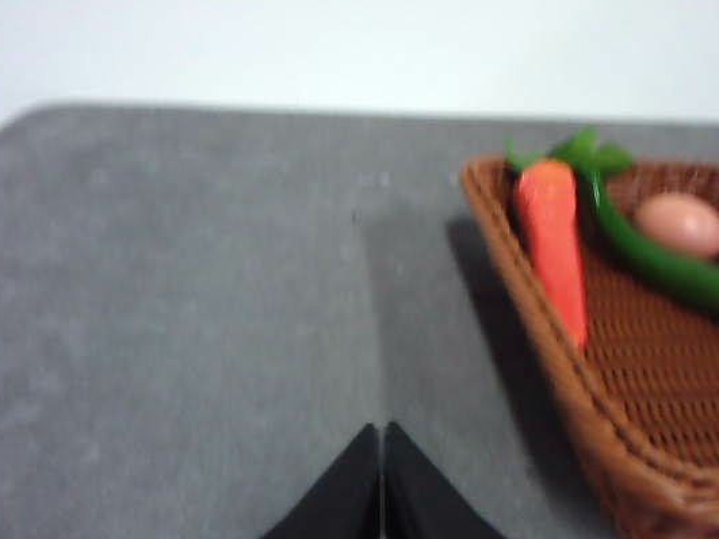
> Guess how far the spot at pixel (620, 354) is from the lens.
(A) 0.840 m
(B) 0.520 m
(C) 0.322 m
(C) 0.322 m
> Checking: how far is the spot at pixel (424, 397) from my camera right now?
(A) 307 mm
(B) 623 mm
(A) 307 mm
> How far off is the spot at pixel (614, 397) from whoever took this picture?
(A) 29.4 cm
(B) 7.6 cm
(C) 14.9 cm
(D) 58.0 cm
(A) 29.4 cm
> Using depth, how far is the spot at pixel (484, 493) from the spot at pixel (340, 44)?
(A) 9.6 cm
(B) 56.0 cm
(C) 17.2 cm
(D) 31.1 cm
(B) 56.0 cm
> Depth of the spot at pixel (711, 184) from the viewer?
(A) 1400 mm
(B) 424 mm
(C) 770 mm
(B) 424 mm
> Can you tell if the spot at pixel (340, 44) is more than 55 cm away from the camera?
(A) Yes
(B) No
(A) Yes
